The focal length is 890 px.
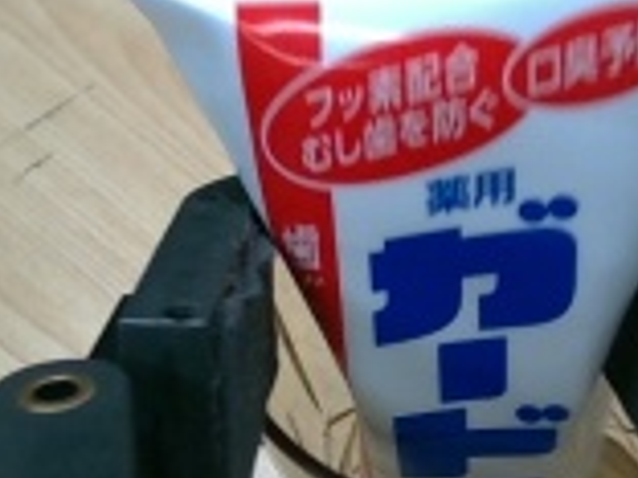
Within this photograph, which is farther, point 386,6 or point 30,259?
point 30,259

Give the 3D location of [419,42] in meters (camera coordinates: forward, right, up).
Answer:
(0.064, 0.007, 0.014)

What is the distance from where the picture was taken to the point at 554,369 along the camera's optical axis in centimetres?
8.9

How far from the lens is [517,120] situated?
0.068m

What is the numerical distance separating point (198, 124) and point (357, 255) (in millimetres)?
235

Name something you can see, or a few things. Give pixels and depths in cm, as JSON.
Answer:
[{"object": "white toothpaste tube", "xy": [484, 161], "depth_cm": 7.1}]

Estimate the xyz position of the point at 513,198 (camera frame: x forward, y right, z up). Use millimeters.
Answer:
(74, 16, 3)

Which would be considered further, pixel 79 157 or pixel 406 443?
pixel 79 157

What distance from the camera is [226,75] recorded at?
6.9 centimetres

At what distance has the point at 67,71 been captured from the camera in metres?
0.341

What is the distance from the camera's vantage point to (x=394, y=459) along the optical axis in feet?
0.328

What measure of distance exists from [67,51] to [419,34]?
311 mm

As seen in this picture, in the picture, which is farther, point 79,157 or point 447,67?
point 79,157

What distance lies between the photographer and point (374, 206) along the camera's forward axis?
0.245 ft

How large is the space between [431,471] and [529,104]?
51 mm

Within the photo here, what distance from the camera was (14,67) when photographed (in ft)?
1.148

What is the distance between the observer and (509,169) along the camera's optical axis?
0.072m

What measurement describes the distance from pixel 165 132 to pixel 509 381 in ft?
0.766
